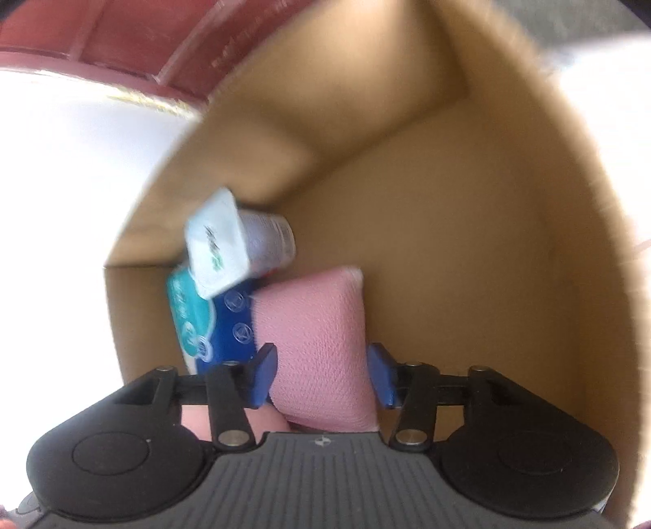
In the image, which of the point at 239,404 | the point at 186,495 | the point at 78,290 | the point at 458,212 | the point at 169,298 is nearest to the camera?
the point at 186,495

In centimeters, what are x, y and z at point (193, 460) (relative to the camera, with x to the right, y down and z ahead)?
(-2.6, 3.6, 4.8)

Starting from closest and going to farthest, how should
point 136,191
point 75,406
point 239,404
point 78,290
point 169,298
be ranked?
point 239,404
point 169,298
point 75,406
point 78,290
point 136,191

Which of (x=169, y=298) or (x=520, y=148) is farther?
(x=169, y=298)

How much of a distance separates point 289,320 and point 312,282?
2.9 cm

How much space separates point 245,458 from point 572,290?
0.536 ft

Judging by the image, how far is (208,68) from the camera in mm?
759

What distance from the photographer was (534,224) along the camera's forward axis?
0.439 ft

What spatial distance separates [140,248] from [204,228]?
0.06 m

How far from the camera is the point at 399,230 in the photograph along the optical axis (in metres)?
0.18

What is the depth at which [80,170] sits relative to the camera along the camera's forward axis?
1.920 ft

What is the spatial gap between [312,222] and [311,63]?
0.12 m

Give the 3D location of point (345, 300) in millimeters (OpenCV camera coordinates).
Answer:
(13, 13, 179)

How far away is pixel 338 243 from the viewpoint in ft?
0.68

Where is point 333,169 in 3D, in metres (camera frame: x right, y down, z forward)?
(0.007, -0.072, 0.195)

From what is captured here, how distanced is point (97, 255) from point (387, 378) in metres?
0.77

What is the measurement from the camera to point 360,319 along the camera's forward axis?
0.18 metres

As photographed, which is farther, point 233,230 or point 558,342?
point 233,230

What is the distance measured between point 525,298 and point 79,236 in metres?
0.83

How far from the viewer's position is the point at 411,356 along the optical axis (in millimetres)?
179

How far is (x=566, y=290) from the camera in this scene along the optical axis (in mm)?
124

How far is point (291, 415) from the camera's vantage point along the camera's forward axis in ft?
0.66

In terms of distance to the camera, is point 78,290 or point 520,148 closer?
point 520,148
